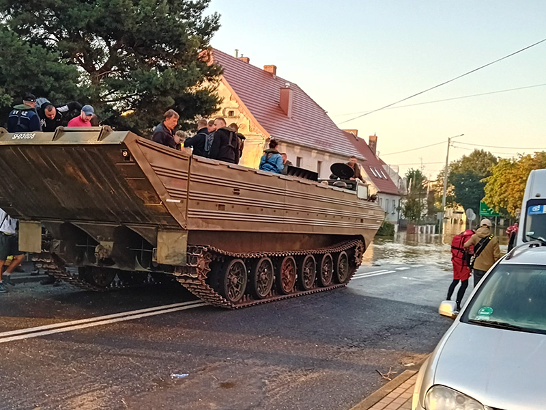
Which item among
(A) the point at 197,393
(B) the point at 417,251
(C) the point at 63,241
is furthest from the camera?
(B) the point at 417,251

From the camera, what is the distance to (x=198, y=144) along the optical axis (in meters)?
9.84

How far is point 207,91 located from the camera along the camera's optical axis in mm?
16078

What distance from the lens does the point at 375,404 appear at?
526cm

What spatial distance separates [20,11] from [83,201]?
7.98m

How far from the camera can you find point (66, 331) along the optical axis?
7215 mm

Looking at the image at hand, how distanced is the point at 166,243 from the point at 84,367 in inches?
107

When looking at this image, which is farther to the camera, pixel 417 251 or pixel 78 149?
pixel 417 251

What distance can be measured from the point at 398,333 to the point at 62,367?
4.93 metres

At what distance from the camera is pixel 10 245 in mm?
9895

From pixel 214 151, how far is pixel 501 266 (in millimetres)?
5350

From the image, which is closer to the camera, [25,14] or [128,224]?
[128,224]

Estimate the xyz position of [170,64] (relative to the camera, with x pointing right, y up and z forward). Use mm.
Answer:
(-2674, 3675, 15772)

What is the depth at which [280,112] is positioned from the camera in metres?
35.9

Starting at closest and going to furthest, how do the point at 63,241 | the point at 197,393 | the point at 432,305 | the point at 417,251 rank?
the point at 197,393
the point at 63,241
the point at 432,305
the point at 417,251

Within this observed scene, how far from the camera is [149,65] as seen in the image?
15551 mm

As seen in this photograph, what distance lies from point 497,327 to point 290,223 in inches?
265

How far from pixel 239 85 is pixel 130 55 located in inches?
737

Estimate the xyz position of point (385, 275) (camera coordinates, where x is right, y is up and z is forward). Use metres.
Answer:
(3.11, -1.93, 16.72)

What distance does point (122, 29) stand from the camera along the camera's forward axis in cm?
1430

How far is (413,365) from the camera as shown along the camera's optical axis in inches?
277

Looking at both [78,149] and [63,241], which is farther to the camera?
[63,241]

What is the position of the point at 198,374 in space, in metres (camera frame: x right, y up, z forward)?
(-0.74, -1.67, 5.97)
